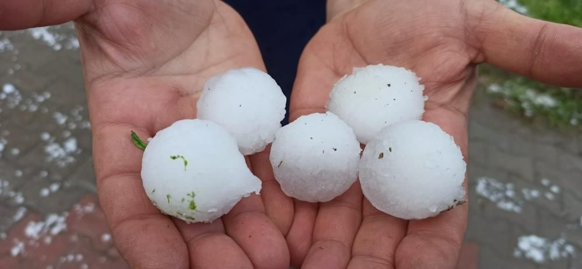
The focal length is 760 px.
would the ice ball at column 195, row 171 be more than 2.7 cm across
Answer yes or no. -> Yes.
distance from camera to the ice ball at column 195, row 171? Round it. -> Depth: 0.33 m.
